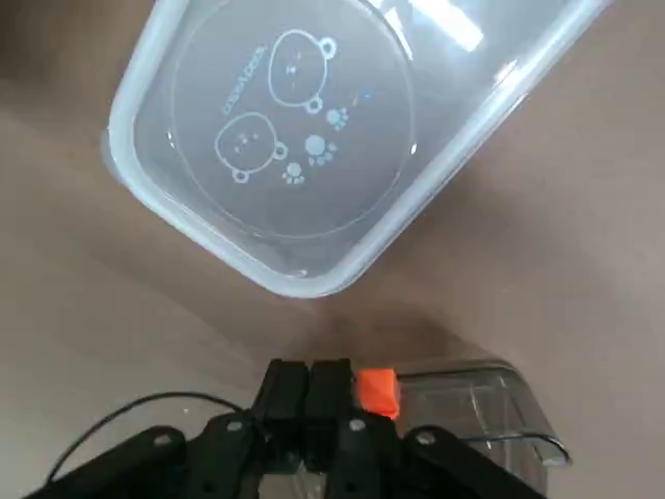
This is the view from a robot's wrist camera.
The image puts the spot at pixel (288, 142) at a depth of 5.9 inches.
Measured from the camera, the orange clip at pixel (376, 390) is 6.2 inches away.
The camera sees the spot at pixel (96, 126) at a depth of 6.1 inches.
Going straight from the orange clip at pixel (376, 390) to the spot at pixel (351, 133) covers 3.9 inches.
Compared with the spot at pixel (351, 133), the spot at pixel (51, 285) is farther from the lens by 1.7 inches.
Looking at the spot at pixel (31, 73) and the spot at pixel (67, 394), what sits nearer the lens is the spot at pixel (31, 73).
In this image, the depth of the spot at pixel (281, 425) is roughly 4.4 inches.
